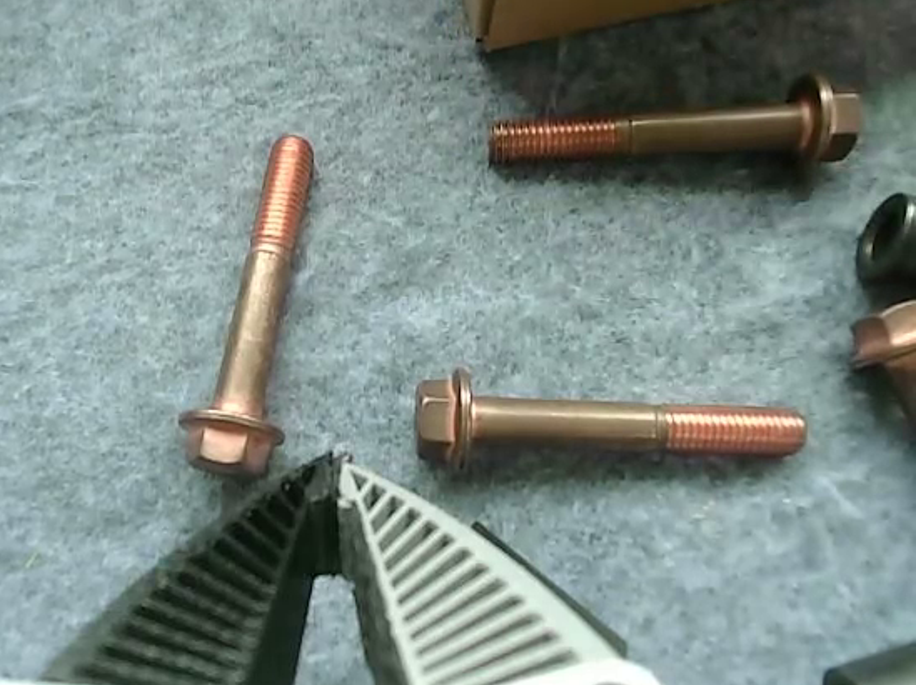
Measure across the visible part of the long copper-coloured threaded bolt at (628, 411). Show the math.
Real span ≈ 6.7 cm
Edge pixels: (416, 419), (754, 407)
Apparent span = √((754 - 416)² + (419 - 407)²) = 338 px
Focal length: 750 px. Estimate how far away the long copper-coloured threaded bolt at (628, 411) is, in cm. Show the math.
Distance from the camera = focal length · real span / apparent span = 750 · 6.7 / 338 = 14.9 cm
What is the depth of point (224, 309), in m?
0.163
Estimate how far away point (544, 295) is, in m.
0.160
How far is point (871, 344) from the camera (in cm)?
14.4
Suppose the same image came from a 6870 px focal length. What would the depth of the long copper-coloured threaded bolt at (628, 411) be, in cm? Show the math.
Distance from the camera = focal length · real span / apparent span = 6870 · 6.7 / 338 = 136.2 cm
